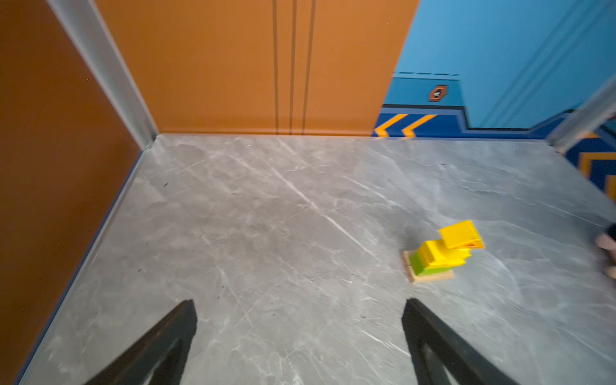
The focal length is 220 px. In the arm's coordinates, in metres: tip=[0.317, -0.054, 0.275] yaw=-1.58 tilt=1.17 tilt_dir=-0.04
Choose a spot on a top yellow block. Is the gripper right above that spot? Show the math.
Top yellow block: at (460, 235)
Where the gripper would land: (283, 361)
Error right in the image ≈ 0.243 m
Error up in the image ≈ 0.126 m
Image right, in the arm's axes = (cos(yaw), sin(yaw)) = (cos(-1.58), sin(-1.58)) = (-0.009, -1.000)
Image up, in the arm's axes = (-sin(yaw), cos(yaw)) = (1.000, -0.009)
Move = error right × image right + error up × image up = 0.243 × (-0.009, -1.000) + 0.126 × (1.000, -0.009) = (0.124, -0.244) m
New position = tip + move = (0.317, -0.054) + (0.124, -0.244) = (0.441, -0.298) m
Length of the move = √(0.124² + (-0.244)²) = 0.274 m
Lined up (within 0.02 m)? 0.274 ≥ 0.02, so no
